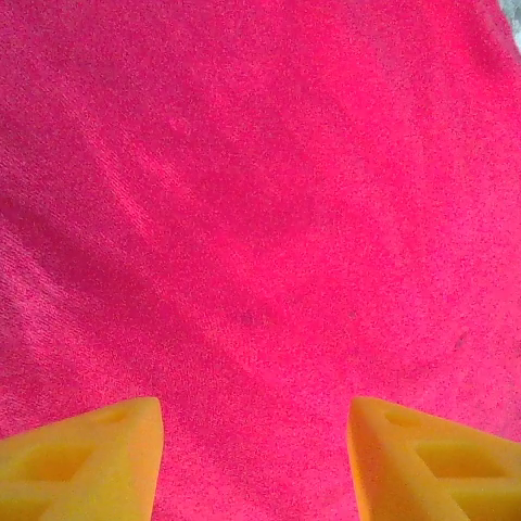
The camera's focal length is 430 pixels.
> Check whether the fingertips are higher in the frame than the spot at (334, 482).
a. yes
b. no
a.
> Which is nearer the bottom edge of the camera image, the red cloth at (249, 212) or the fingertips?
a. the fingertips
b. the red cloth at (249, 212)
a.
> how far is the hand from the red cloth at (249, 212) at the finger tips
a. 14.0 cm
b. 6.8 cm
b.
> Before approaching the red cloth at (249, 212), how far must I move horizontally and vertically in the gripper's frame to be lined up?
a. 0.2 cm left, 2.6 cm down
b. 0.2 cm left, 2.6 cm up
b.
